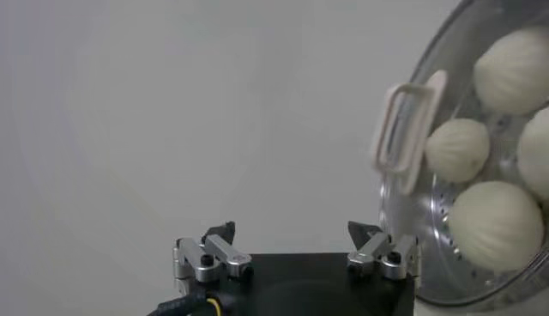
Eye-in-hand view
the point at (87, 185) depth from viewpoint (centimeters) ... 64.1
the point at (147, 231) depth value (centimeters) ... 64.2
depth at the point at (480, 176) (centimeters) ... 30.8
the point at (442, 142) camera range (centimeters) ... 32.5
